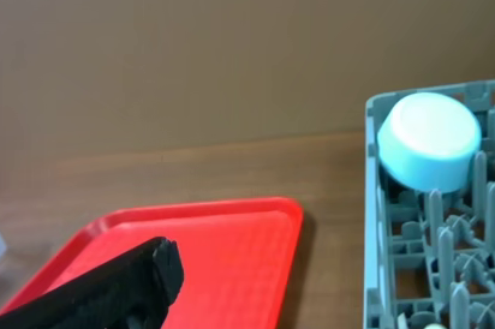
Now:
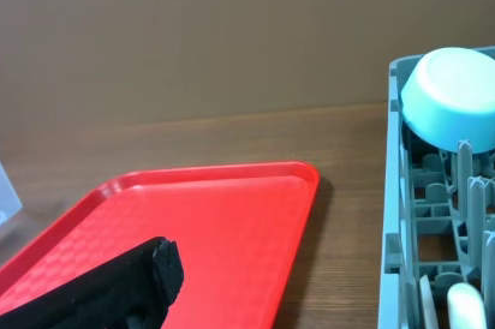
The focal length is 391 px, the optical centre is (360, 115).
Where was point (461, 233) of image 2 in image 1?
[434, 270]
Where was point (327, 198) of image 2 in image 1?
[311, 234]
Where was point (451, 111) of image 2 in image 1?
[423, 157]
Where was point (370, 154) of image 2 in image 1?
[350, 186]
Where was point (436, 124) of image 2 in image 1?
[410, 168]
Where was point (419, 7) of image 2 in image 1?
[393, 43]
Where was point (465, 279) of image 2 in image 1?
[437, 315]
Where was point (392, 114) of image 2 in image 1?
[369, 159]
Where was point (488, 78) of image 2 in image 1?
[455, 124]
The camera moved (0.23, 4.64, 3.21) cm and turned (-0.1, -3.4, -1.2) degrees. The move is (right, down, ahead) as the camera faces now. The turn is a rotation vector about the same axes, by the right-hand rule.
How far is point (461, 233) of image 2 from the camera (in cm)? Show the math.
Same point in image 1: (434, 270)
Lens distortion: small
Corrected for the turn = (434, 270) rotated by (0.1, 3.4, 1.2) degrees = (455, 273)
Parallax in y = 273 - 233 = 40 px
Pixels from centre = 273 - 115 = 158 px
Depth = (focal length * move down - pixels from centre * move ahead) / parallax = (391 * 4.64 - 158 * 3.21) / 40 = (1814.24 - 507.18) / 40 = 1307.06 / 40 = 32.7 cm
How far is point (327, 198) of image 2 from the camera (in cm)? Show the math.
Same point in image 1: (311, 234)
Lens distortion: small
Corrected for the turn = (311, 234) rotated by (0.1, 3.4, 1.2) degrees = (332, 232)
Parallax in y = 232 - 198 = 34 px
Pixels from centre = 232 - 115 = 117 px
Depth = (focal length * move down - pixels from centre * move ahead) / parallax = (391 * 4.64 - 117 * 3.21) / 34 = (1814.24 - 375.57) / 34 = 1438.67 / 34 = 42.3 cm
